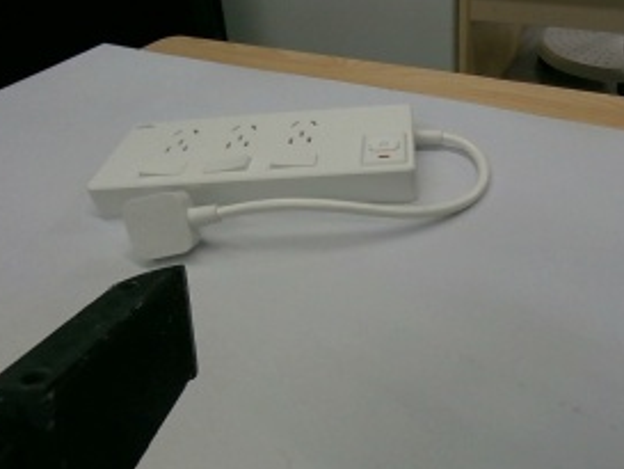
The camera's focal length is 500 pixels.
Where along the depth axis is the spot at pixel (488,412), counting from the camera? No need to be exact.

Roughly 8 inches.

Next, the distance between the spot at pixel (488,412) and the spot at pixel (85,390). No need to be exact.

Roughly 7 inches.

Is the camera more than 6 inches away from the spot at pixel (307,460)? Reply YES or NO.

YES.

Tell me the distance between the spot at pixel (307,460) and the spot at pixel (517,202). No need to be exact.

Roughly 8 inches.

At what distance from the camera does the spot at pixel (369,115) appear? No need to be exact.

Roughly 14 inches.

What's the as-the-crow-flies distance from the spot at pixel (369,115) to the spot at pixel (540,245)? No need to be exact.

Roughly 6 inches.

Is the distance from the camera to the spot at pixel (517,202) smaller than the distance from the camera to the spot at pixel (218,65)? Reply YES or NO.

YES.

